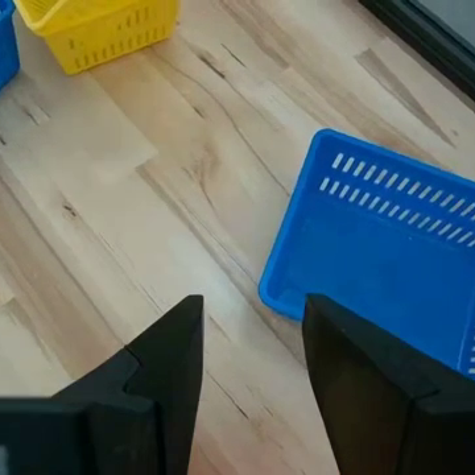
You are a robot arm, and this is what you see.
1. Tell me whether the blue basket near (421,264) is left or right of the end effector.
right
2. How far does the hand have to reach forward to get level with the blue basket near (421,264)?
0.164 meters
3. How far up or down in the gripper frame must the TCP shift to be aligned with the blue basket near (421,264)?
down by 0.059 meters
